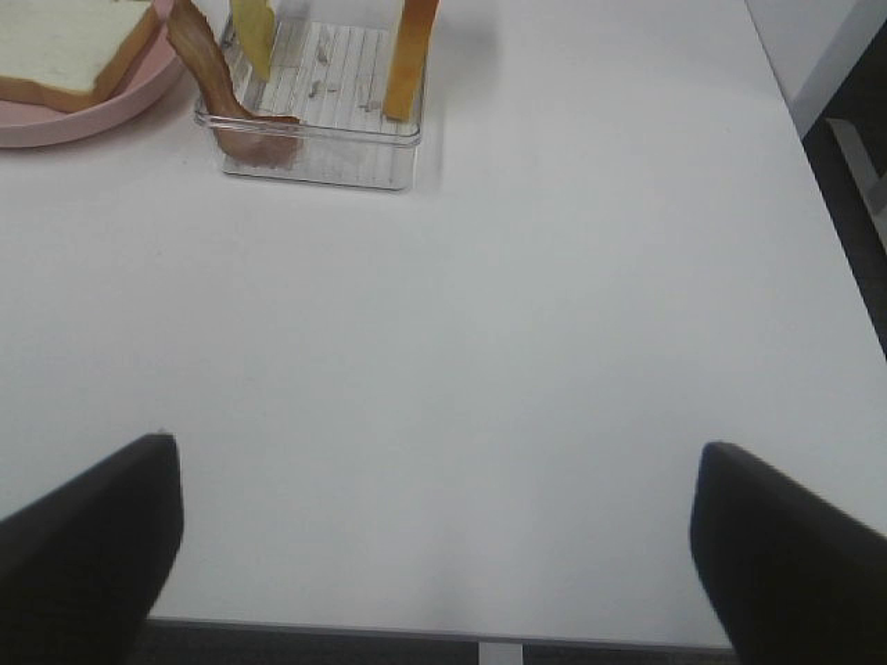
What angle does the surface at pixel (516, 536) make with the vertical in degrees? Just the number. 90
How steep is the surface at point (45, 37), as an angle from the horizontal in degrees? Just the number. 0
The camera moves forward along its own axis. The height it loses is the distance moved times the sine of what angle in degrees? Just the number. 58
